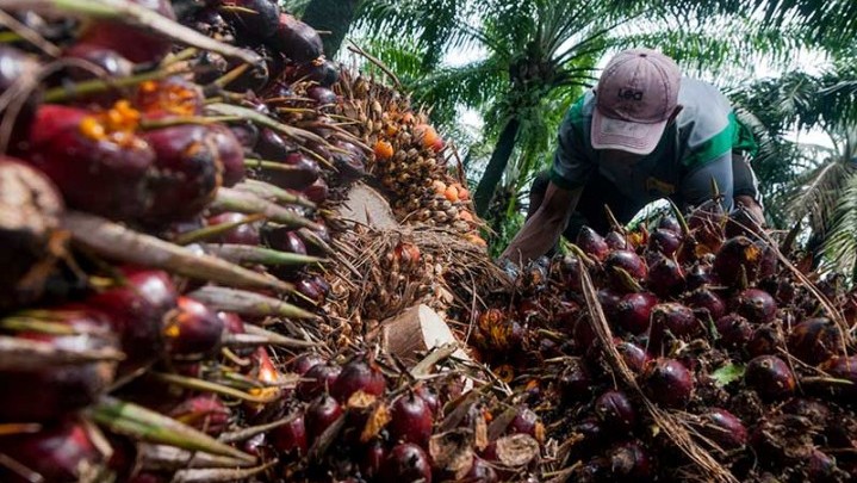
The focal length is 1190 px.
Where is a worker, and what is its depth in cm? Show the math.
Pixel: (639, 154)
Endpoints: (501, 257), (732, 111)
Size in the image = sqrt((732 - 501)**2 + (257 - 111)**2) = 273 px
True size ~ 67.8 cm
Distance from the camera = focal length * true size / size in the image = 1190 * 67.8 / 273 = 295.5 cm
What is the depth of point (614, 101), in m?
2.897
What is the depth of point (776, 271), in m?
2.133
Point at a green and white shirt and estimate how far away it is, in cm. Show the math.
Pixel: (670, 159)
Endpoints: (553, 161), (753, 144)
Size in the image = sqrt((753 - 553)**2 + (161 - 144)**2) = 201 px
True size ~ 50.1 cm
Distance from the camera = focal length * true size / size in the image = 1190 * 50.1 / 201 = 296.6 cm
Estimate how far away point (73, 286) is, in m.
1.456
